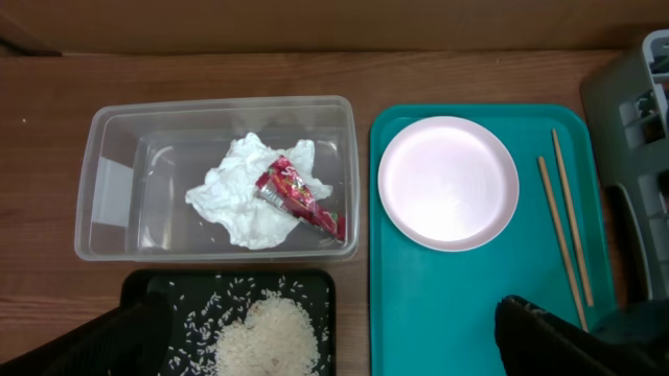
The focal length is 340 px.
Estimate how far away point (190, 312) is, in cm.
45.0
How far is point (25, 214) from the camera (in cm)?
49.2
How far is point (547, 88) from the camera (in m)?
0.504
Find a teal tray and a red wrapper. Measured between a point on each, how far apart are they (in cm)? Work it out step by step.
Teal tray: at (437, 291), depth ≈ 44.3 cm
Red wrapper: at (284, 191), depth ≈ 42.8 cm
Difference across the image ≈ 23.7 cm
Depth difference = 44.3 - 42.8 = 1.5 cm
Straight-line distance = √(difference across the image² + depth difference²) = √(23.7² + 1.5²) = 23.7 cm
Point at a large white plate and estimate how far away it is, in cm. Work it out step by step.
Pixel: (450, 188)
Edges: (378, 184), (518, 184)
Size in pixels = 518 - 378 = 140 px
Real size ≈ 18.8 cm
Distance from the camera = focal length × real size / size in pixels = 340 × 18.8 / 140 = 45.7 cm
